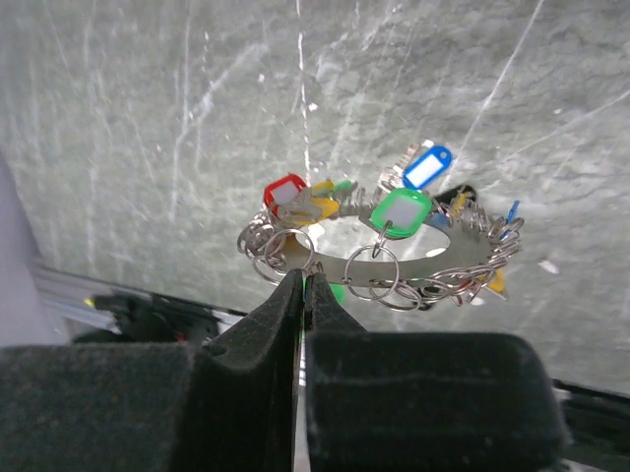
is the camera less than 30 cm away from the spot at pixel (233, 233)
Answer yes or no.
No

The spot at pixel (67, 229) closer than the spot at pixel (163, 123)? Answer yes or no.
No

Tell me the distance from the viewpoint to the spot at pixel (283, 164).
39.8 cm.

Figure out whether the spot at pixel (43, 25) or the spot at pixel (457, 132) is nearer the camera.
The closer one is the spot at pixel (457, 132).

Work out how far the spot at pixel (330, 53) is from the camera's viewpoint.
That's 33.7 cm.

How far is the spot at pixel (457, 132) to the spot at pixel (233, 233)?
27.1 cm

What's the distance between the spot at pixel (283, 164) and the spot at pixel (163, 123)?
I'd say 15.4 cm.

